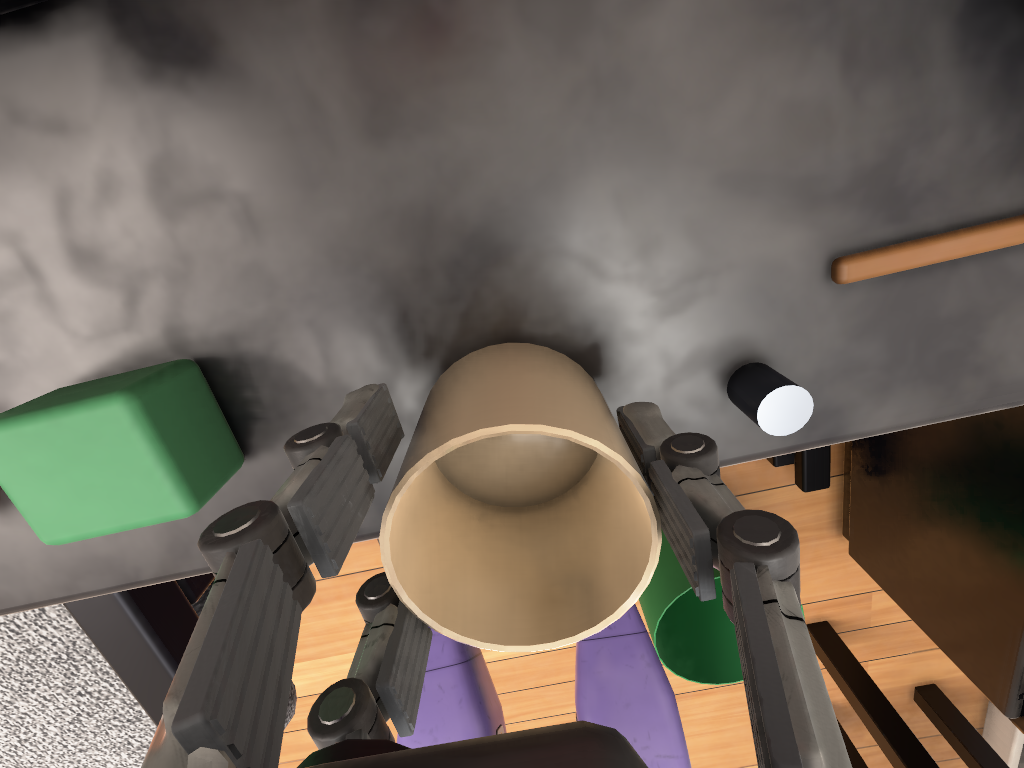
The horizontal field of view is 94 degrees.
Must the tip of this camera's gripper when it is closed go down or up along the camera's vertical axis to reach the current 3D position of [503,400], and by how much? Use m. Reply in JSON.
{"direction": "up", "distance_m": 0.027}

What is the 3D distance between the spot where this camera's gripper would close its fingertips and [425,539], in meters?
0.038

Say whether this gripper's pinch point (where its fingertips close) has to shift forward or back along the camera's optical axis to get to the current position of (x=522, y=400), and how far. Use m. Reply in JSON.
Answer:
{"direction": "back", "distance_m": 0.022}

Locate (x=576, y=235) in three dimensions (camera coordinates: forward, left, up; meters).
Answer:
(0.172, -0.023, 0.053)

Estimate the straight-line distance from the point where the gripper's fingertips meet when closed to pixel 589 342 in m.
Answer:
0.066

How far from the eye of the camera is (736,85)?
6.13 inches

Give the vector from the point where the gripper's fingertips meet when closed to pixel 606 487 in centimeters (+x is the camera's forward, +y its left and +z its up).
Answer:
(2.6, -3.3, -0.7)

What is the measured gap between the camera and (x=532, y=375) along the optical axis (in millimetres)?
147

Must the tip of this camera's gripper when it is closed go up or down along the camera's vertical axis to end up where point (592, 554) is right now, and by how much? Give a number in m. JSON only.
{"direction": "down", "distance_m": 0.027}

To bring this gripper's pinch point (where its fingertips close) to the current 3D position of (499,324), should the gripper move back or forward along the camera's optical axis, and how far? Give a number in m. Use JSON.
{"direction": "forward", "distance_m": 0.033}

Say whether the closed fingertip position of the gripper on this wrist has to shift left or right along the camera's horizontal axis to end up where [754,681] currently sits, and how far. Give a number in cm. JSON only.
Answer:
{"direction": "right", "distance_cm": 3.4}

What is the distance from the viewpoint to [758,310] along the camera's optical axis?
183 millimetres

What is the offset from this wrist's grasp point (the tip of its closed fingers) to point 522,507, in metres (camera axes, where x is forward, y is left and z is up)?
(0.054, -0.002, -0.022)

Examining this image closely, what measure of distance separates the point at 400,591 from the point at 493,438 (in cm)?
7.4

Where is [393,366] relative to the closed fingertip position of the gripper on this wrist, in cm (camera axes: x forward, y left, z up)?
(3.8, 4.9, 3.8)

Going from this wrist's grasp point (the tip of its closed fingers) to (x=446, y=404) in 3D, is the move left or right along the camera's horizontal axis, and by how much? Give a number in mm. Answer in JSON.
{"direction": "left", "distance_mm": 22}

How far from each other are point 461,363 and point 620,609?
0.095m

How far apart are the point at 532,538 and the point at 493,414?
0.083m

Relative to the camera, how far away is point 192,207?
0.546 ft

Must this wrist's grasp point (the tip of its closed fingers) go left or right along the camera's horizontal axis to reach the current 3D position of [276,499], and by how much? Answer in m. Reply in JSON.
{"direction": "left", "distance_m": 0.053}
